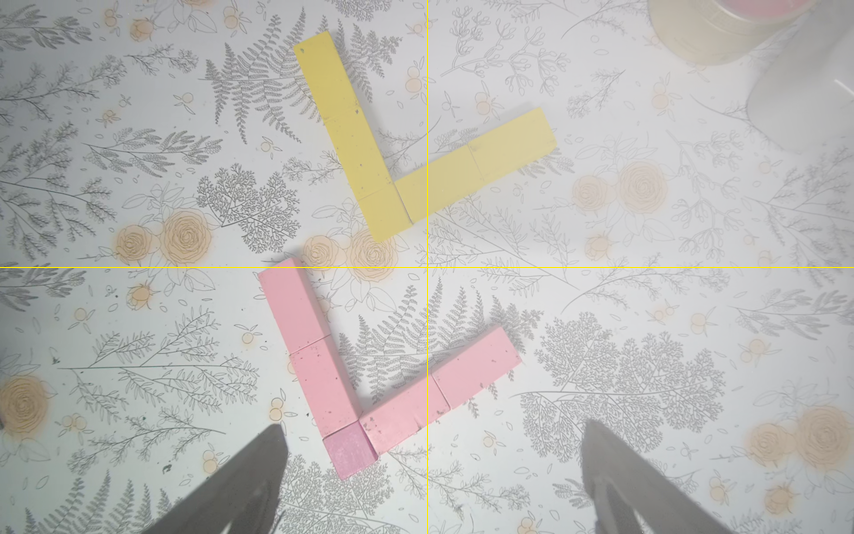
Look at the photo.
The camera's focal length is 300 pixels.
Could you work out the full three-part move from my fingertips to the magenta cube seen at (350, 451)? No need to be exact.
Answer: 60 mm left, 118 mm down, 75 mm forward.
